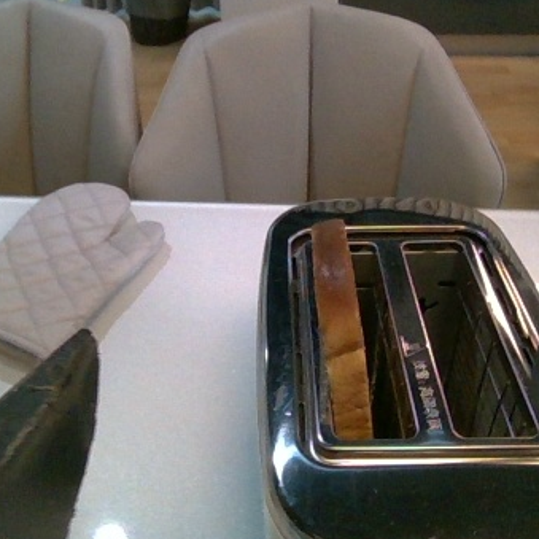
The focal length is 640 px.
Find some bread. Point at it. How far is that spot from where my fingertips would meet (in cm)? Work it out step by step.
Where the fingertips would meet: at (312, 356), depth ≈ 10.0 cm
Bread: at (339, 331), depth ≈ 30.5 cm
Ahead = object depth - fingertip depth = 30.5 - 10.0 = 20.5 cm
Right of the fingertips ≈ 2.9 cm
Down from the fingertips ≈ 3.4 cm
Distance = √(ahead² + right² + down²) = √(20.5² + 2.9² + 3.4²) = 21.0 cm
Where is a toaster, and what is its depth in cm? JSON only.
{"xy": [414, 493], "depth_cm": 25.0}
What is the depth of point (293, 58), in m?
0.90
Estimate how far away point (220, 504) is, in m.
0.45
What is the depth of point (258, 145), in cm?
90.8
